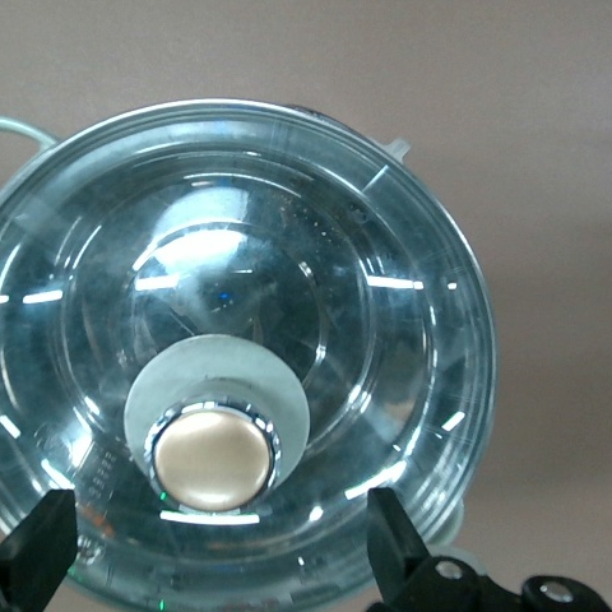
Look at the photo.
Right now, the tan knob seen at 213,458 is 1.4 cm from the gripper tips.
